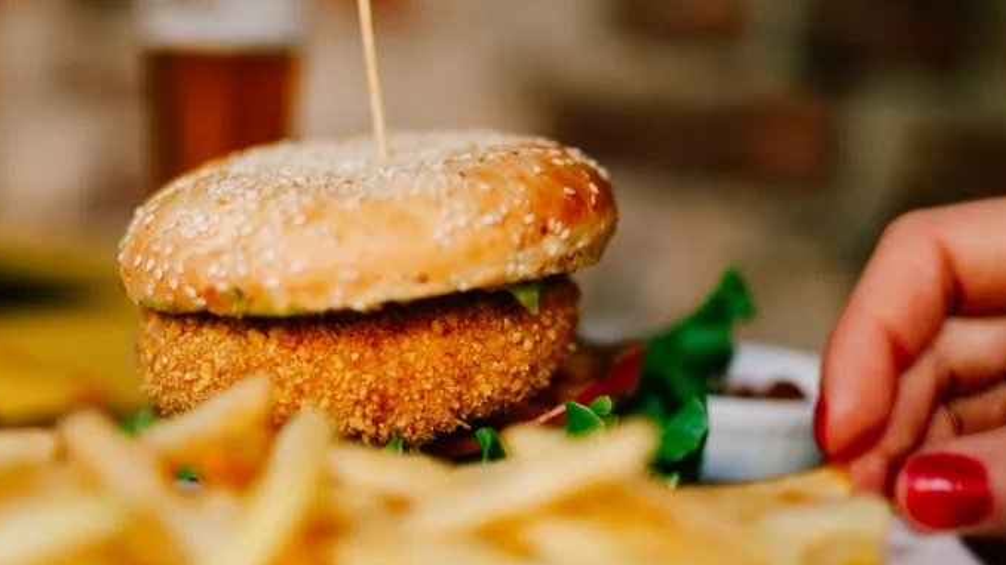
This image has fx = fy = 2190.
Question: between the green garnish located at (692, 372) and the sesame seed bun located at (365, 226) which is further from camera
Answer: The green garnish.

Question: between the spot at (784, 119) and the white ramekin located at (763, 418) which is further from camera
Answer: The spot at (784, 119).

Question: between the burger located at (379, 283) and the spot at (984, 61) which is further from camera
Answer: The spot at (984, 61).

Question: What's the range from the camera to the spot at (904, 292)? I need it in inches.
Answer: Around 19.0in.

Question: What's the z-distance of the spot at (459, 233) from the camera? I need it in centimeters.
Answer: Around 46.5cm.

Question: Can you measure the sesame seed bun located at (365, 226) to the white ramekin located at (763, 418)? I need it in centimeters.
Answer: Around 11.7cm.

